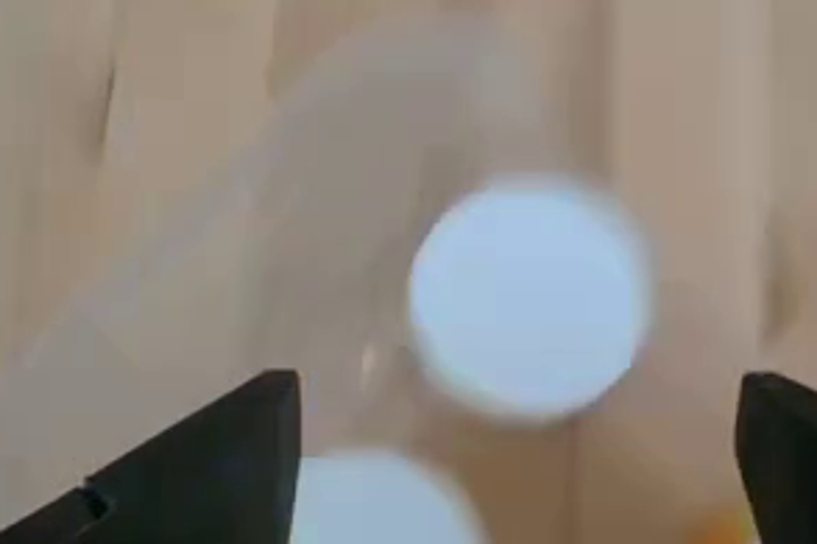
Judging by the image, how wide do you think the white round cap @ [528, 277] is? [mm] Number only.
44
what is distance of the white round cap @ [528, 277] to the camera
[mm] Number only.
167
